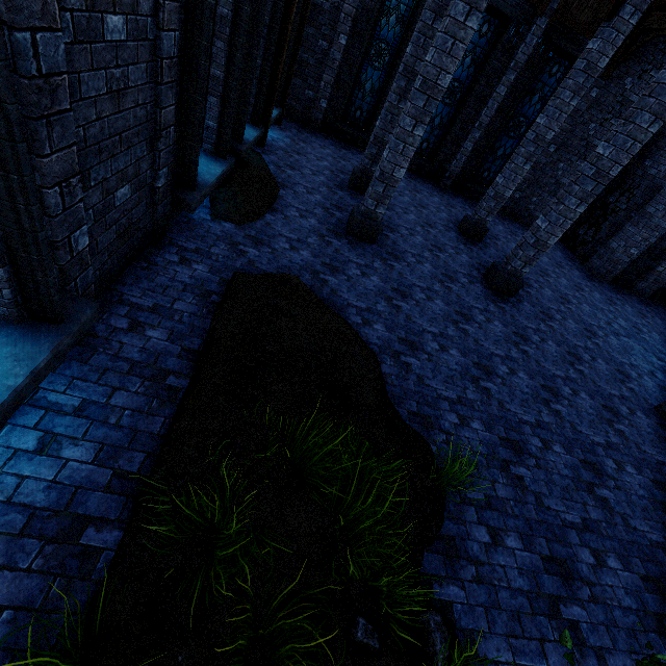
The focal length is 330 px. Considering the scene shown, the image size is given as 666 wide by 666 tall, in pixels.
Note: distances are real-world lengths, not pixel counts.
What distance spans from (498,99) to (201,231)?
1269cm

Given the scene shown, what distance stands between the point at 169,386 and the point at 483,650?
3.82m

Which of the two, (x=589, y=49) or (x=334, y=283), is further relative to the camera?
(x=589, y=49)

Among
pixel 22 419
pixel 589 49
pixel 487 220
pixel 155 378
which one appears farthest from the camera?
pixel 487 220

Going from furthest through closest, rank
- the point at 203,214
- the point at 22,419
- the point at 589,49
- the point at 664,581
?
the point at 589,49, the point at 203,214, the point at 664,581, the point at 22,419

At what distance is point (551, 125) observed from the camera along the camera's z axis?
8.77 m

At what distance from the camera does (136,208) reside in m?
4.21

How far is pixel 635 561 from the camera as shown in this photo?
13.8ft

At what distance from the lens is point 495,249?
1120 centimetres

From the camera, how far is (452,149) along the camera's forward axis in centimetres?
1370

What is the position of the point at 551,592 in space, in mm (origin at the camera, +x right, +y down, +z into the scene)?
(2298, 2737, 3510)

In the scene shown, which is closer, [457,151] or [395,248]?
[395,248]

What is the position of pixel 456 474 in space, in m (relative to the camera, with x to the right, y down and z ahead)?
(1.41, 1.61, 3.81)

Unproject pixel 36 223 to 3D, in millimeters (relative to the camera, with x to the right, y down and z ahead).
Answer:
(-2016, -748, 2268)

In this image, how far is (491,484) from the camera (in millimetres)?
4215

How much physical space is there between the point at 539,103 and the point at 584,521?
14745 mm

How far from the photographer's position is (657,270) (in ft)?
42.8

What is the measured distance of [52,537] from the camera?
2.41 m

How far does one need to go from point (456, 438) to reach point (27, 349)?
4.71 meters

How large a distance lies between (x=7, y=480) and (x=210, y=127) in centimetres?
606

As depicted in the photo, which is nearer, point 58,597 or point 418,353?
point 58,597

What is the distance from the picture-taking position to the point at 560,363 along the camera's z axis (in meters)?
7.18

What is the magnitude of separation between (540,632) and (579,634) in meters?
0.49
